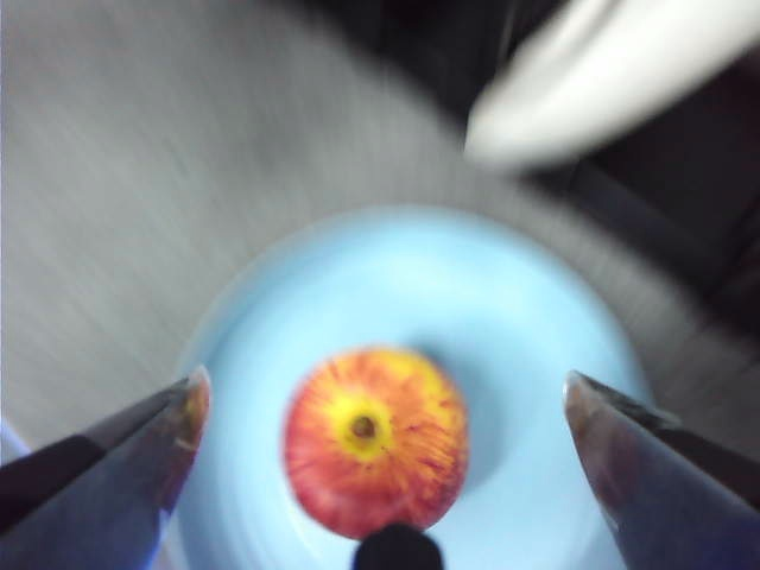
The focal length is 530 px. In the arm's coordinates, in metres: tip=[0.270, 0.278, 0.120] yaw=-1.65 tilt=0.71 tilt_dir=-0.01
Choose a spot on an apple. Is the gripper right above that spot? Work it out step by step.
Apple: at (374, 441)
Spot straight below the gripper: (395, 406)
Error right in the image ~ -0.007 m
Error up in the image ~ -0.011 m
Image right, in the arm's axes = (cos(yaw), sin(yaw)) = (cos(-1.65), sin(-1.65)) = (-0.079, -0.997)
Image up, in the arm's axes = (-sin(yaw), cos(yaw)) = (0.997, -0.079)
Move = error right * image right + error up * image up = -0.007 * (-0.079, -0.997) + (-0.011) * (0.997, -0.079) = (-0.010, 0.008) m
Goal = tip + move = (0.270, 0.278) + (-0.010, 0.008) = (0.260, 0.286) m
Length of the move = sqrt((-0.010)**2 + 0.008**2) = 0.013 m
Lined up (within 0.02 m)? 0.013 < 0.02, so yes
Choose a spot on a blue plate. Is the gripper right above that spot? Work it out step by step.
Blue plate: at (499, 334)
Spot straight below the gripper: (395, 406)
Error right in the image ~ 0.046 m
Error up in the image ~ 0.041 m
Image right, in the arm's axes = (cos(yaw), sin(yaw)) = (cos(-1.65), sin(-1.65)) = (-0.079, -0.997)
Image up, in the arm's axes = (-sin(yaw), cos(yaw)) = (0.997, -0.079)
Move = error right * image right + error up * image up = 0.046 * (-0.079, -0.997) + 0.041 * (0.997, -0.079) = (0.037, -0.049) m
Goal = tip + move = (0.270, 0.278) + (0.037, -0.049) = (0.307, 0.229) m
Length of the move = sqrt(0.037**2 + (-0.049)**2) = 0.061 m
Lined up (within 0.02 m)? 0.061 >= 0.02, so no
